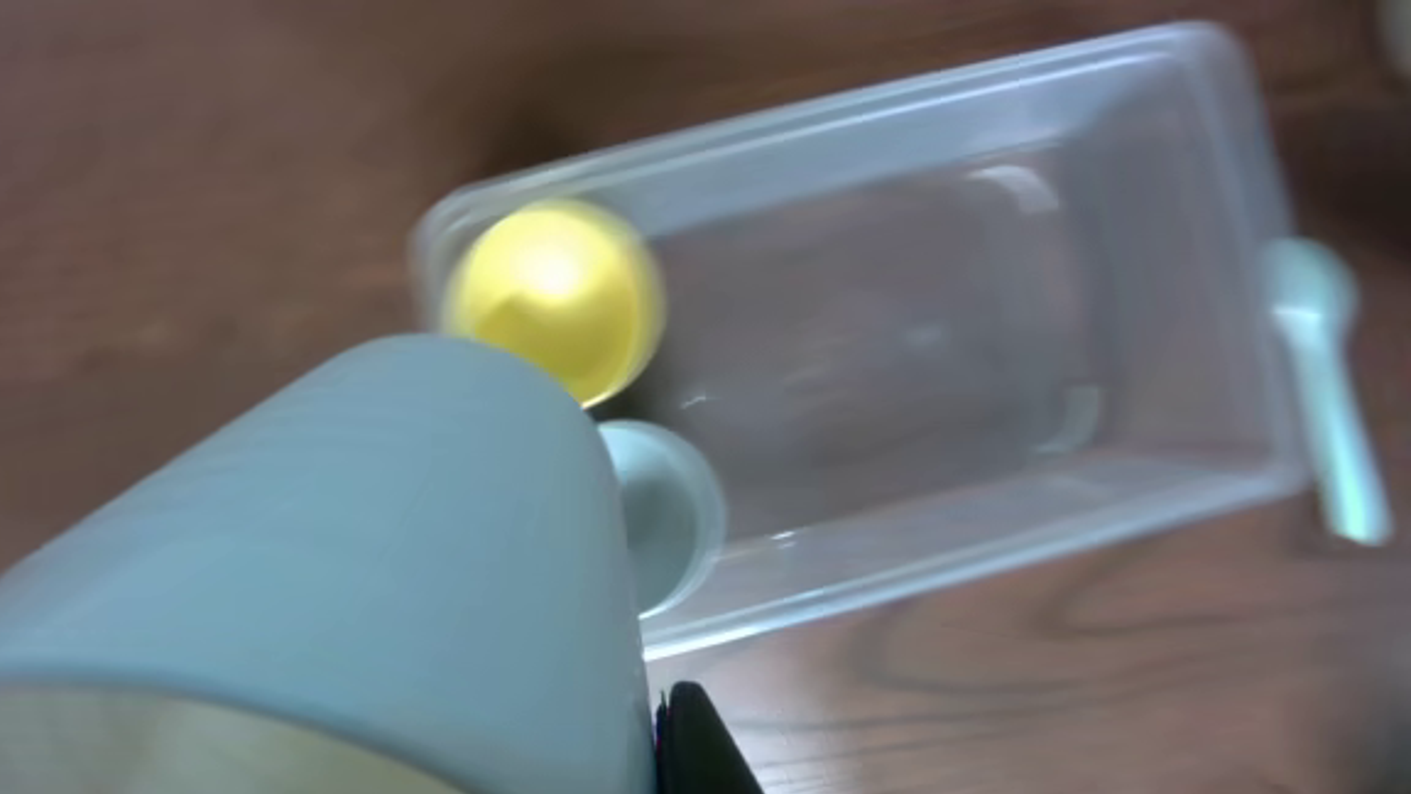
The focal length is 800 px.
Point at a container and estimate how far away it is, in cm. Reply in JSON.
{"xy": [966, 371], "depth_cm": 39.9}
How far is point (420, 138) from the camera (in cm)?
38.4
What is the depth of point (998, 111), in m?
0.34
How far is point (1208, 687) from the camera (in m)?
0.41
